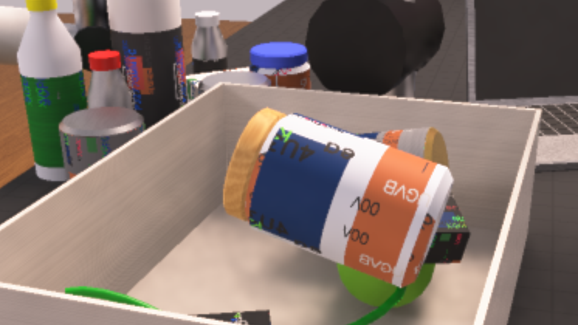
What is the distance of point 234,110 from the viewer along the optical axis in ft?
2.67

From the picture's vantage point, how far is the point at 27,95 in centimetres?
88.1

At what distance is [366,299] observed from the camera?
2.025 ft

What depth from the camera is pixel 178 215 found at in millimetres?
747

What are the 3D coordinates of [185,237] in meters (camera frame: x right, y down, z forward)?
(-0.095, 0.069, 0.763)

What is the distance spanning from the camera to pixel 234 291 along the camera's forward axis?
0.67 metres

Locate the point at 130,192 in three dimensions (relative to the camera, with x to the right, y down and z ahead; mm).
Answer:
(-125, 24, 662)

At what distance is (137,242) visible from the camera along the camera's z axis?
67.8 cm

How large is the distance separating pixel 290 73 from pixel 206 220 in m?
0.20

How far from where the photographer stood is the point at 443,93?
1181 mm

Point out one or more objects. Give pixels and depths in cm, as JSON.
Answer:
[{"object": "jar", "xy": [337, 194], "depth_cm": 47.7}, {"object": "bottle", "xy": [48, 82], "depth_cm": 86.7}]

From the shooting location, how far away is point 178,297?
2.171 feet
